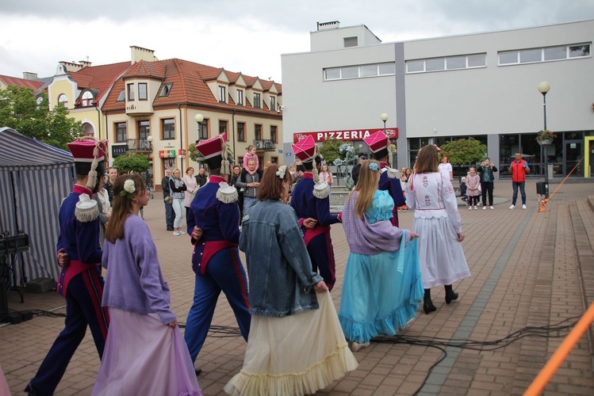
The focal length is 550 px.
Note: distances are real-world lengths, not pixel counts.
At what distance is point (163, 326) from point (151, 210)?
2326 centimetres

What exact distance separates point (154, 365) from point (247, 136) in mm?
49651

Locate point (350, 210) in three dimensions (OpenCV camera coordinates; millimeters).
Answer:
(516, 119, 5344)

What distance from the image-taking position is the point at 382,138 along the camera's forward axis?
684cm

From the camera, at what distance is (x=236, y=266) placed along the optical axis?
181 inches

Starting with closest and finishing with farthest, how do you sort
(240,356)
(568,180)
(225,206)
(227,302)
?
(225,206) → (240,356) → (227,302) → (568,180)

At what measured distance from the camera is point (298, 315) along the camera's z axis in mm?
3992

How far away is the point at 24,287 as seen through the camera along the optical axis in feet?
28.0

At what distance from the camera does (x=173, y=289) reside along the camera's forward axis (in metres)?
8.26

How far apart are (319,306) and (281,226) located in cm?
67

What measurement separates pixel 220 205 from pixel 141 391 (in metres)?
1.55

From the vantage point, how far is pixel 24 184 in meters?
8.49

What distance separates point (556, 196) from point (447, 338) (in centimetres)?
2042

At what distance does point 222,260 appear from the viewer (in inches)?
178

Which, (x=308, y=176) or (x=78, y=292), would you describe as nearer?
(x=78, y=292)

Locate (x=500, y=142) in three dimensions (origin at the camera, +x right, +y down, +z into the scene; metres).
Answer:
(13.56, -3.68, 36.75)

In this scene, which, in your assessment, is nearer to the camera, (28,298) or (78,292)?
(78,292)

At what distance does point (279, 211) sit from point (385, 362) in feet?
6.32

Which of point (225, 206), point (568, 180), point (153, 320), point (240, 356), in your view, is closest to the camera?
point (153, 320)

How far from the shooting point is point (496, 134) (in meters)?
36.5

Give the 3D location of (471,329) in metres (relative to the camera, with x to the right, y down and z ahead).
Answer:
(1.83, 1.38, 5.77)

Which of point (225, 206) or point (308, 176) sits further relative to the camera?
point (308, 176)

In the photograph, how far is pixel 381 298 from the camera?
5.28 m
